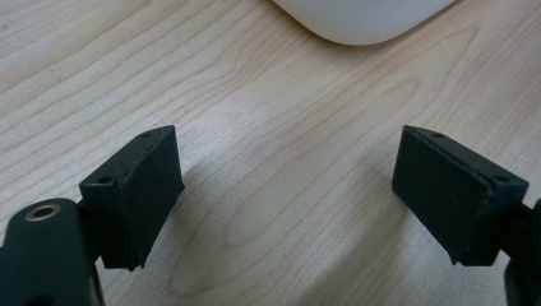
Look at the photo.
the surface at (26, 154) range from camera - 4.2 in
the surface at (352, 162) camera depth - 4.3 in
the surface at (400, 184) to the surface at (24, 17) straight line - 7.4 in
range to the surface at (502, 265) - 3.6 in
